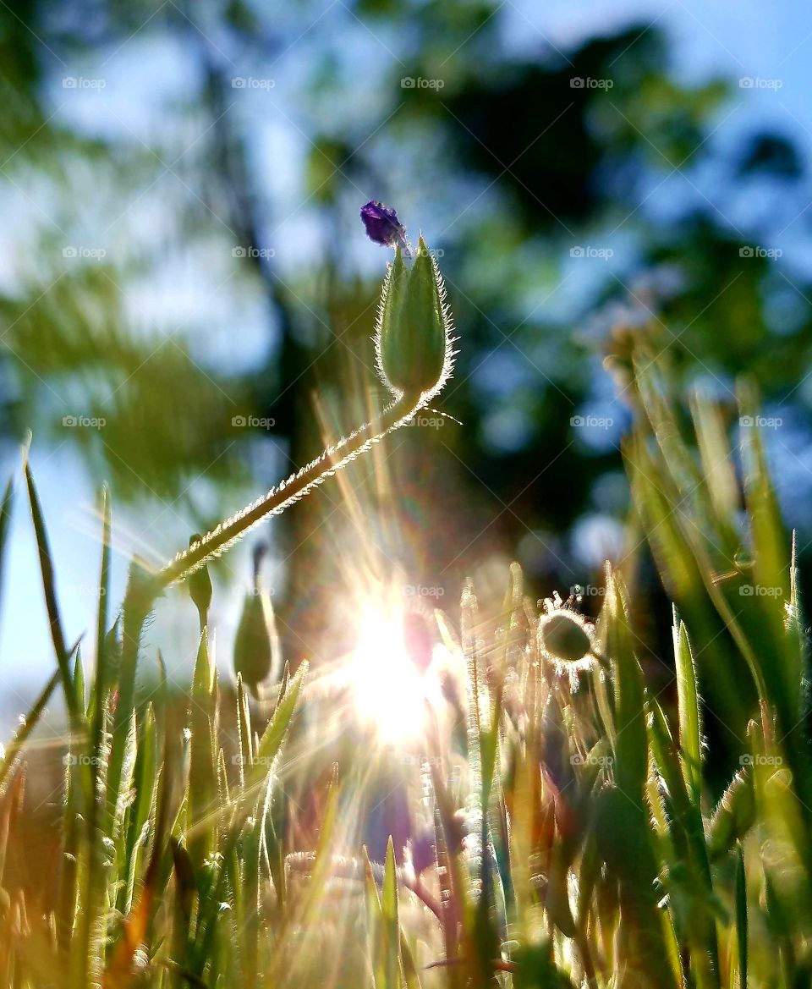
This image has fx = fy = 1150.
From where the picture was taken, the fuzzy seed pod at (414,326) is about nine centimetres away.
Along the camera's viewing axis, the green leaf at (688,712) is eight centimetres out.
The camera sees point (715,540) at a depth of seven centimetres.
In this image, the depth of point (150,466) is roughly eleven centimetres.
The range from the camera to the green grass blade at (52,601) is seven centimetres.
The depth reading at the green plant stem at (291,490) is seven centimetres.
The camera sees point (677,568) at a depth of seven centimetres.
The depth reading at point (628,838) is seven centimetres.
